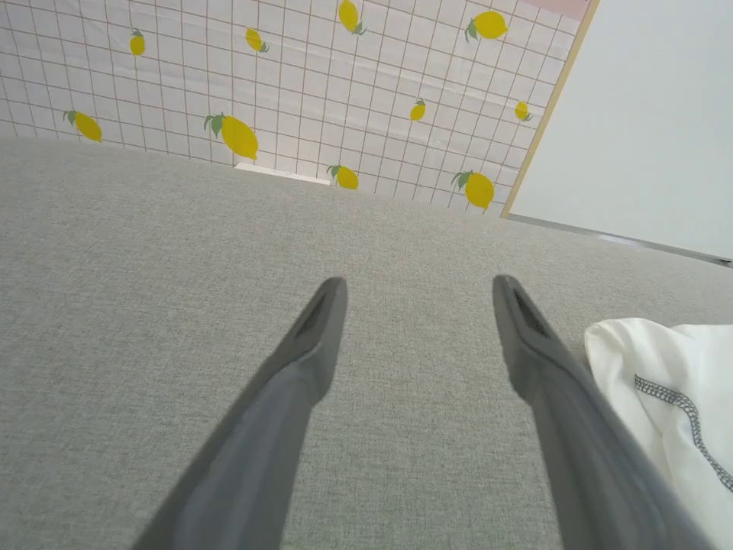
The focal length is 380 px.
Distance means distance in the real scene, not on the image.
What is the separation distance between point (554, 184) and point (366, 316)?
1.061m

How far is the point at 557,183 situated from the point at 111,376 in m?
1.190

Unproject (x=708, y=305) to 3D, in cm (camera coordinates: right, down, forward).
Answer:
(37.2, 3.4, 36.2)

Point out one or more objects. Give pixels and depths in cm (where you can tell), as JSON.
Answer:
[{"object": "lemon-patterned wall", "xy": [263, 92], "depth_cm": 83.0}, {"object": "white panel", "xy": [697, 114], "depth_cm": 93.6}, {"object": "garment", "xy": [728, 412]}]

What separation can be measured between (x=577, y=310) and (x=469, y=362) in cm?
13.3

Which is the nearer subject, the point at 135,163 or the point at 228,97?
the point at 135,163

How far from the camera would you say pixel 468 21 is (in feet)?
2.347

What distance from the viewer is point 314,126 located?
86.7 centimetres

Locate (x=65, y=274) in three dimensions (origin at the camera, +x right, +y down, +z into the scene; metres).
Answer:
(-0.186, 0.000, 0.245)

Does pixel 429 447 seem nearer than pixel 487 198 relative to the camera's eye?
Yes

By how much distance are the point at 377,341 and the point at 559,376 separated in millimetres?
175

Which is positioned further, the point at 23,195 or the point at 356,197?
the point at 356,197

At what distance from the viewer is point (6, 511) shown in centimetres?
15.0

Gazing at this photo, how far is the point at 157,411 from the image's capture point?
0.189 m

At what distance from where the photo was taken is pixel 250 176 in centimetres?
41.5

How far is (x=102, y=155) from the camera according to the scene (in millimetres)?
397

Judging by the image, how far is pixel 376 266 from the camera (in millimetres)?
302

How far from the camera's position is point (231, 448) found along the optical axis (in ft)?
0.211
